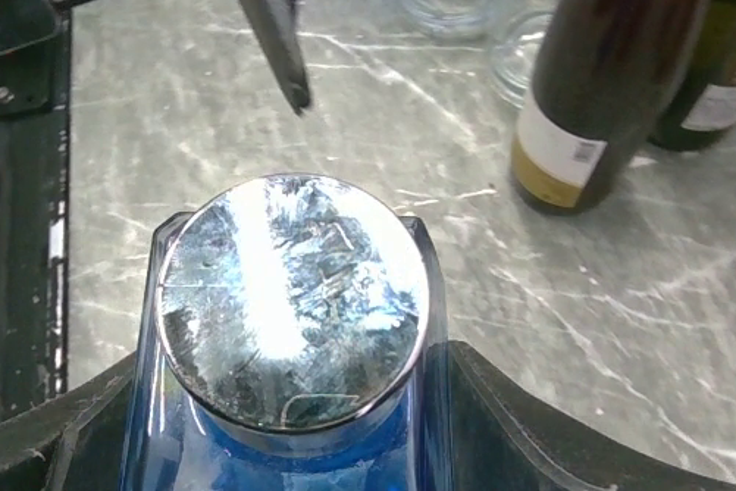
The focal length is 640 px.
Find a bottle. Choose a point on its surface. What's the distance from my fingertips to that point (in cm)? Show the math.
Where the fingertips would meet: pixel (310, 353), depth: about 14.9 cm
Bottle: pixel (623, 30), depth: about 28.1 cm
Forward = object depth - fingertip depth = 28.1 - 14.9 = 13.2 cm
Right of the fingertips: about 13.4 cm
Down from the fingertips: about -12.7 cm
Distance = sqrt(forward^2 + right^2 + down^2) = sqrt(13.2^2 + 13.4^2 + (-12.7)^2) = 22.7 cm
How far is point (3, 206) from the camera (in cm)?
49.6
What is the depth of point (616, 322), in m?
0.41
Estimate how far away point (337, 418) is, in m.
0.08
